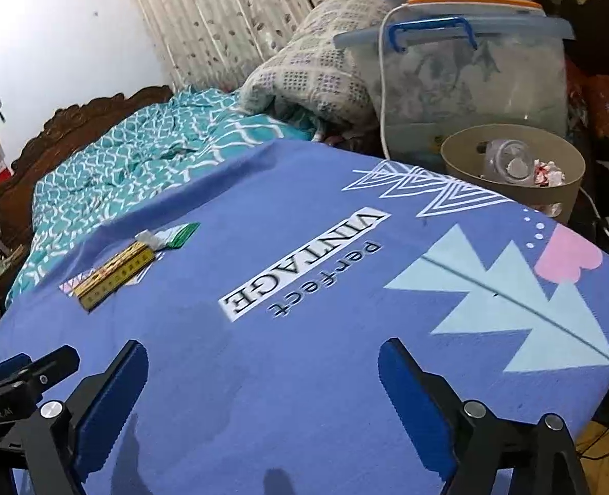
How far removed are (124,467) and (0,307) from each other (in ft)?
6.710

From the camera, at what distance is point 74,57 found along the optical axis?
1545mm

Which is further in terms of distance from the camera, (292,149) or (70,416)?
(292,149)

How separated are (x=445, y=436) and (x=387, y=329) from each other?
126 millimetres

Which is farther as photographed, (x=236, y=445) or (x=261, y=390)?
(x=261, y=390)

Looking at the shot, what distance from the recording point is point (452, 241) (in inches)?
9.10

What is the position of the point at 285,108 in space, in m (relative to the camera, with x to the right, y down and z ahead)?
(-0.044, -0.378, 0.805)

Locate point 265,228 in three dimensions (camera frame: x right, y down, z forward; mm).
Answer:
(-44, -22, 357)

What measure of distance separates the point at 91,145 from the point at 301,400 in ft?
7.341

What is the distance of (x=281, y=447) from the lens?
14.3 cm

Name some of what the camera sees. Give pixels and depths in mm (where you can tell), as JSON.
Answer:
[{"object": "box", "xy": [117, 275], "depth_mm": 359}, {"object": "wrapper", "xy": [173, 237], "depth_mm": 420}, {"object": "clear plastic bottle", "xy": [507, 161]}]

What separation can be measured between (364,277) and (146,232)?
32.4 cm

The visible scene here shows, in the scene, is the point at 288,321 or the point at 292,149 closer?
the point at 288,321

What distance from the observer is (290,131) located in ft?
2.483

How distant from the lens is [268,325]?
8.78 inches

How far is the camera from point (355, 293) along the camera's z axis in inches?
8.79

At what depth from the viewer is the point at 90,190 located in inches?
49.68

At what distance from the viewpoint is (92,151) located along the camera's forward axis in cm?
168.5
